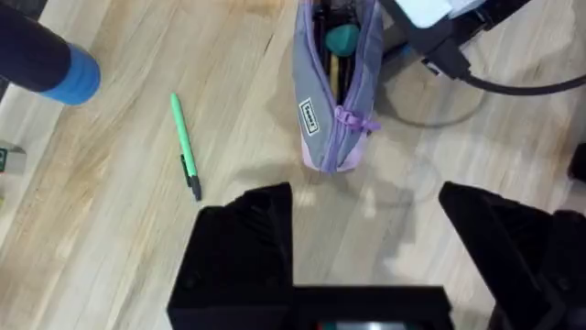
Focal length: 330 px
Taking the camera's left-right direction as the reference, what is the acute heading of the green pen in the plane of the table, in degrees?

74 degrees.

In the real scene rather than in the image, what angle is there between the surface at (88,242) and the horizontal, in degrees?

0 degrees.

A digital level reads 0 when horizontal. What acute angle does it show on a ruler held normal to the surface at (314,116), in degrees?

32 degrees.

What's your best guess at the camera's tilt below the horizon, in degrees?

84 degrees.

